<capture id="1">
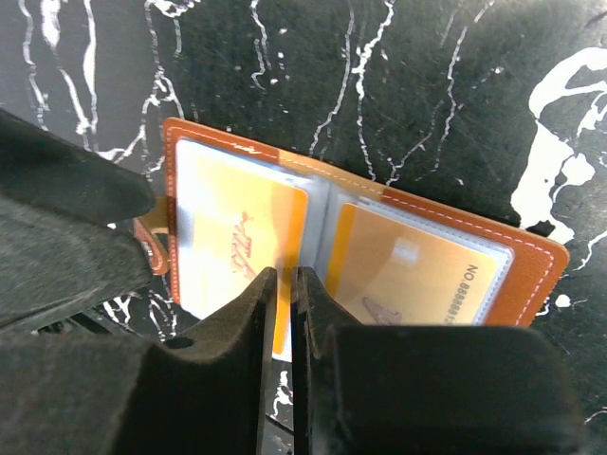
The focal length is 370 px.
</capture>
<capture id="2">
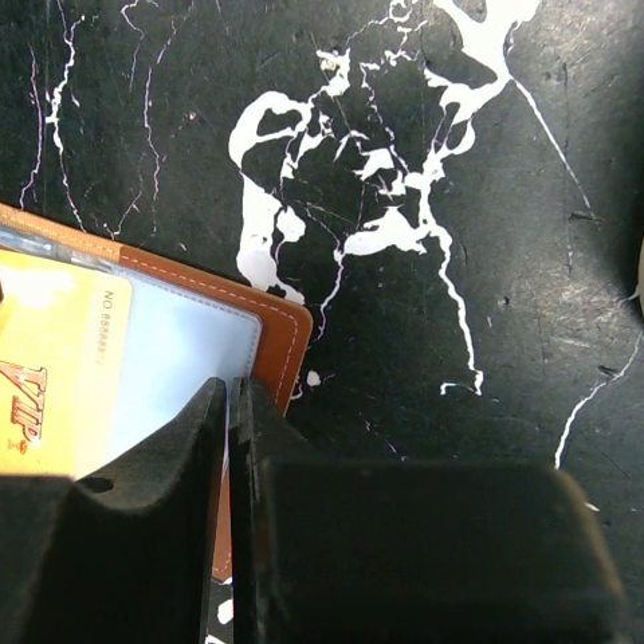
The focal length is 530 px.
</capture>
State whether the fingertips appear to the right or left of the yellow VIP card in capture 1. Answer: left
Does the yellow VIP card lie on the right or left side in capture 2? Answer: left
